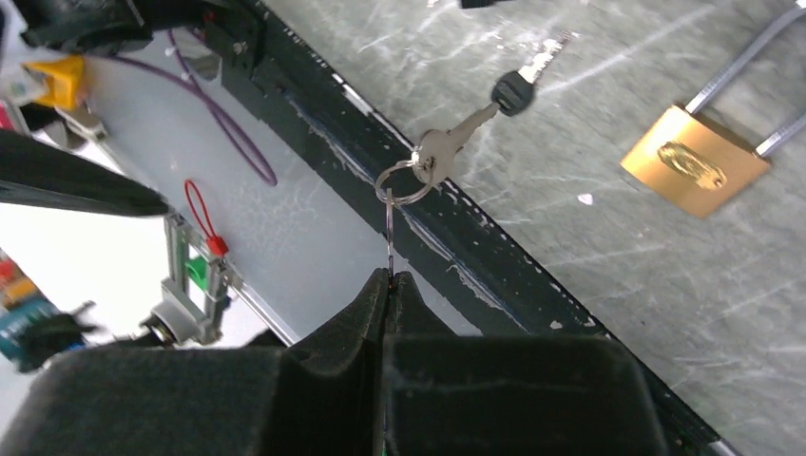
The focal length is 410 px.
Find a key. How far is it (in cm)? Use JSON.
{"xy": [513, 90], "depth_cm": 27.7}
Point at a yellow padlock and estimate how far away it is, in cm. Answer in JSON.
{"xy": [63, 73], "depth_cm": 64.3}
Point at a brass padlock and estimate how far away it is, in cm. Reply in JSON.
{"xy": [689, 161], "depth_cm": 22.8}
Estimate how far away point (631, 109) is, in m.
0.25
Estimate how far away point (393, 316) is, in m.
0.10
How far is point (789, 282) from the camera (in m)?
0.24
